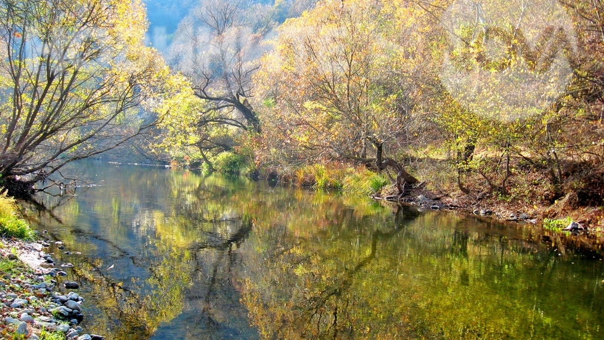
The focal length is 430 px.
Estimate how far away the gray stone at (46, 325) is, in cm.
484.4
